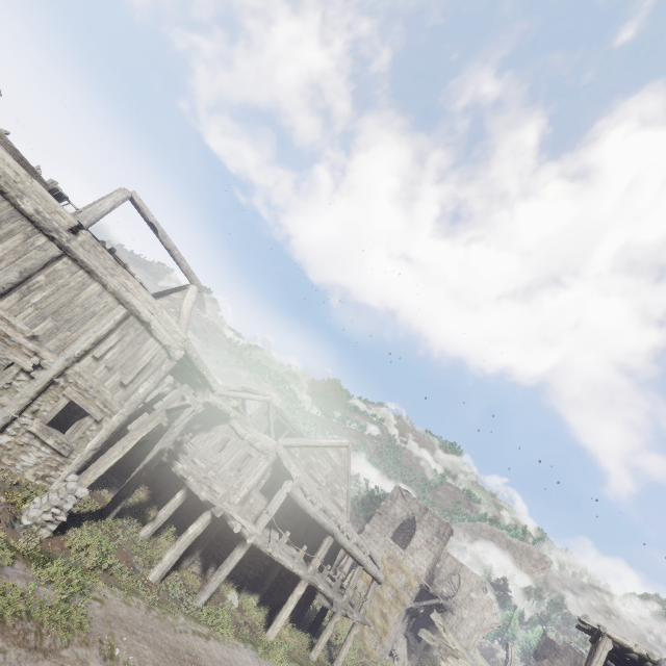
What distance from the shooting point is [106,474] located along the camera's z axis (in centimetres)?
1443

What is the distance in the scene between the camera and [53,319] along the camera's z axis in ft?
31.0

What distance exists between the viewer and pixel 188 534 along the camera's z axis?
1132 cm

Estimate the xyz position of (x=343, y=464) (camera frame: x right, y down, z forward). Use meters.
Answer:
(0.65, 7.88, 19.94)

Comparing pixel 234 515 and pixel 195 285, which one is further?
pixel 195 285

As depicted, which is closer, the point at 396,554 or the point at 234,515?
the point at 234,515

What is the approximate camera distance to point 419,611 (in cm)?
2570

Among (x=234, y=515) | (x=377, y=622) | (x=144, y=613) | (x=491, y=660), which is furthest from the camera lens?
(x=491, y=660)

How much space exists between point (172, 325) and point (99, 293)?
2354 millimetres

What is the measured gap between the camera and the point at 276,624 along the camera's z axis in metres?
14.5

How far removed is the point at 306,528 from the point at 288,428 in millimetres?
22900

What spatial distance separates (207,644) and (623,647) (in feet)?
70.0

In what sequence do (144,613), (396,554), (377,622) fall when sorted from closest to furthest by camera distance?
1. (144,613)
2. (377,622)
3. (396,554)

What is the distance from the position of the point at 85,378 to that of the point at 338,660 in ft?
65.0

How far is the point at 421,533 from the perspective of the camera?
29391 millimetres

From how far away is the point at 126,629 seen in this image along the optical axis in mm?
7809

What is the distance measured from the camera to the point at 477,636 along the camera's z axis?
41.0 meters

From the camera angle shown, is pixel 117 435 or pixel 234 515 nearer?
pixel 234 515

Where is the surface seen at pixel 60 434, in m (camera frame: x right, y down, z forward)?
(-8.33, 3.10, 10.19)

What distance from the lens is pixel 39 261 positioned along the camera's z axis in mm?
8938

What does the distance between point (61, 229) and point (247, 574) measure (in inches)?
635

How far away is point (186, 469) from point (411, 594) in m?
24.0

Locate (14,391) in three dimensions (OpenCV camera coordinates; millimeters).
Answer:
(-8680, 1600, 9062)
